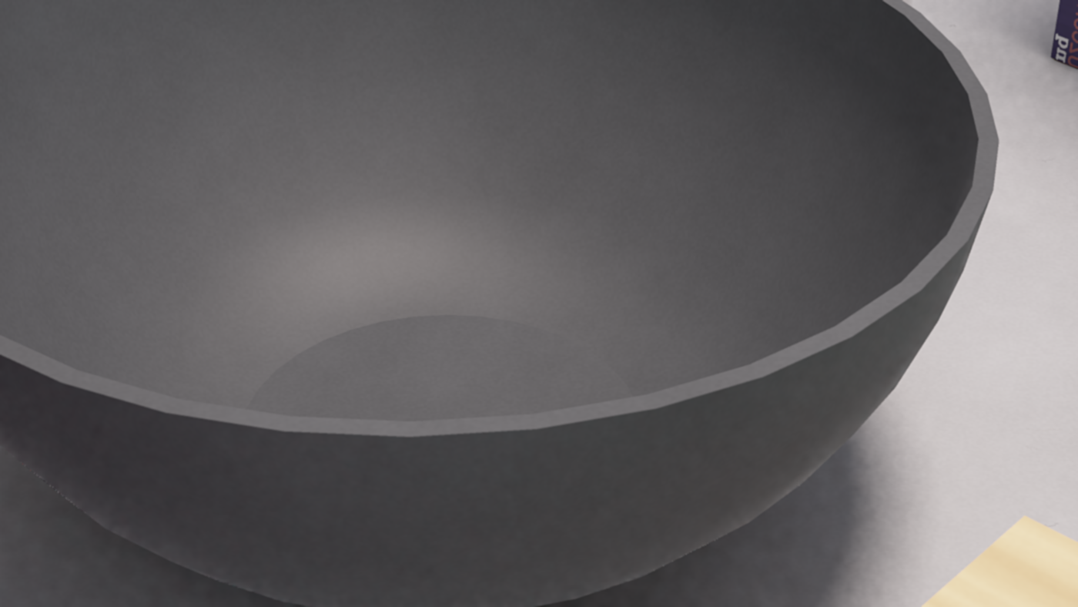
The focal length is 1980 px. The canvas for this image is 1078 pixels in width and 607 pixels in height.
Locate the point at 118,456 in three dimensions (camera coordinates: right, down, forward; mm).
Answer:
(-53, 19, 248)

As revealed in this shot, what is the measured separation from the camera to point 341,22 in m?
0.38

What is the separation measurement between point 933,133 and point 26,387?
0.495 feet

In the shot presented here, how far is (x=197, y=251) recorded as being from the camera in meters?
0.36

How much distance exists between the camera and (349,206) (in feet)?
1.24

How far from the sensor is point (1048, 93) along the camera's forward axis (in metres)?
0.45

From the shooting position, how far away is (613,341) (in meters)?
0.36

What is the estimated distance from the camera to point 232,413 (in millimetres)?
237

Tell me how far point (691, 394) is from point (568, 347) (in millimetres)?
121

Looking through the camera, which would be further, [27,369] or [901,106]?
[901,106]

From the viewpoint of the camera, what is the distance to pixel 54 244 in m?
0.34

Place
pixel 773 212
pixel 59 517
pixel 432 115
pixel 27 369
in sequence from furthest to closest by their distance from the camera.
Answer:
pixel 432 115 > pixel 773 212 > pixel 59 517 > pixel 27 369

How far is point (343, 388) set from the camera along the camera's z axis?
0.35 metres

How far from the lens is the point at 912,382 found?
359mm

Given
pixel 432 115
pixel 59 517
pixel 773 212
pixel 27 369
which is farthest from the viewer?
pixel 432 115

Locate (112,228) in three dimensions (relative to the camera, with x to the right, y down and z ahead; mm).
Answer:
(-76, -13, 353)

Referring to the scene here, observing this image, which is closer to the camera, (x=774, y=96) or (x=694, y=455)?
(x=694, y=455)

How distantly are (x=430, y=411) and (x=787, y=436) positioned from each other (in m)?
0.10

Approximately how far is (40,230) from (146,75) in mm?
40

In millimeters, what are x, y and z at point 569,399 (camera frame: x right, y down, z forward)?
(5, 17, 347)

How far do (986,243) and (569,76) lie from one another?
0.09 m

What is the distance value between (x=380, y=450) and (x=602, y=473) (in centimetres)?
2.8
